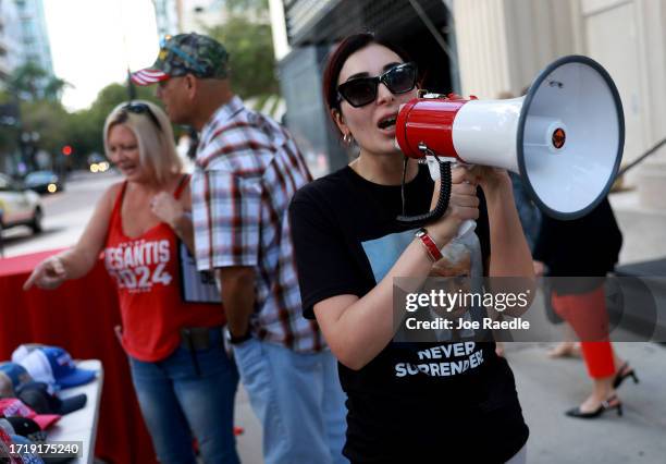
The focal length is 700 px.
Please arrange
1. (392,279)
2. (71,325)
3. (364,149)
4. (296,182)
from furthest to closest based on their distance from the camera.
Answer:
(71,325) → (296,182) → (364,149) → (392,279)

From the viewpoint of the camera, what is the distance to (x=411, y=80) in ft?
5.15

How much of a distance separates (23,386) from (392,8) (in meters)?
8.37

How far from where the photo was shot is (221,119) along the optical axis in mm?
2484

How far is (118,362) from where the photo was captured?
379 cm

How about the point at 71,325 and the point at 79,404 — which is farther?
the point at 71,325

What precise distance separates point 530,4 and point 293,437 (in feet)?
17.4

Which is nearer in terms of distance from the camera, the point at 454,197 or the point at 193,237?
the point at 454,197

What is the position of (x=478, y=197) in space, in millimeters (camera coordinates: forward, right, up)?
(1468, 303, 71)

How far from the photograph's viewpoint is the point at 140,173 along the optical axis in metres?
2.94

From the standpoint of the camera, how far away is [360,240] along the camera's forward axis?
59.0 inches

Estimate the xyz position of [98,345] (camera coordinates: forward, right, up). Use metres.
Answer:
(3.75, -1.25, -0.61)

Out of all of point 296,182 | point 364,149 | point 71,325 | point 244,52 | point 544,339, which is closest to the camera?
point 364,149

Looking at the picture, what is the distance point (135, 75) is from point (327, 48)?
13.8 m

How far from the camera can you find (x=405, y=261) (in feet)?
4.37

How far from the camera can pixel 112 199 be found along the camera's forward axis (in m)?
3.03

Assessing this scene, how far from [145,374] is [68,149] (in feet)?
15.9

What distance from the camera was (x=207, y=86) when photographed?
2.57 meters

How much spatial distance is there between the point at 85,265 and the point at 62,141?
52996 mm

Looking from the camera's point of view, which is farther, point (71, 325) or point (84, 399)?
point (71, 325)

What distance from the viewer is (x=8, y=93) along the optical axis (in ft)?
180

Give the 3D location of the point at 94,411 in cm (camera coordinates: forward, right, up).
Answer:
(247, -84, -63)

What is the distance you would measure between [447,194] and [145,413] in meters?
1.99
